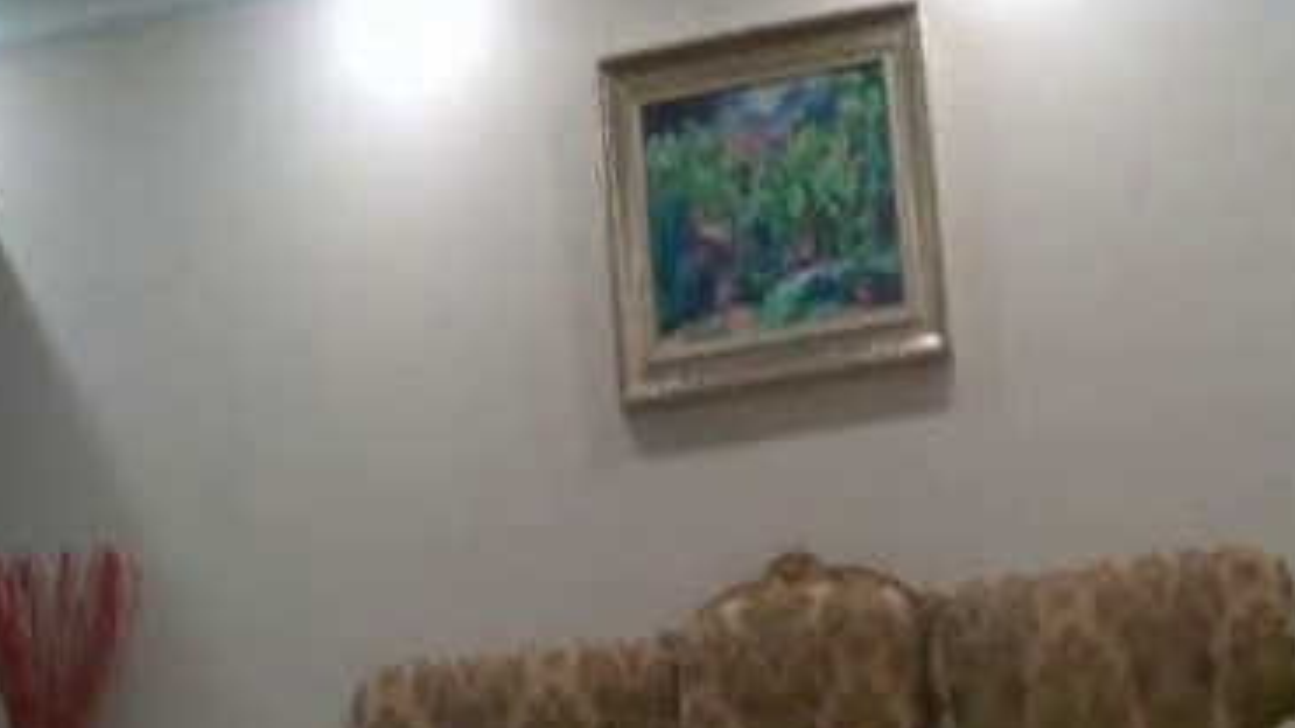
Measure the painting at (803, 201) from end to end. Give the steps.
Actual size ≈ 78.2 cm
Opposite edges: (611, 219), (931, 190)
Apparent size = √((931 - 611)² + (219 - 190)²) = 321 px
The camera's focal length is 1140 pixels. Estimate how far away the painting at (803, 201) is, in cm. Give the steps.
Depth = focal length × actual size / apparent size = 1140 × 78.2 / 321 = 277.7 cm
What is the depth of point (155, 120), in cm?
301.0
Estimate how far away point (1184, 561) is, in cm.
236.3
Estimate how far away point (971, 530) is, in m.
2.707
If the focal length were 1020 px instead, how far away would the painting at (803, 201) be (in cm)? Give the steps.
Depth = focal length × actual size / apparent size = 1020 × 78.2 / 321 = 248.5 cm
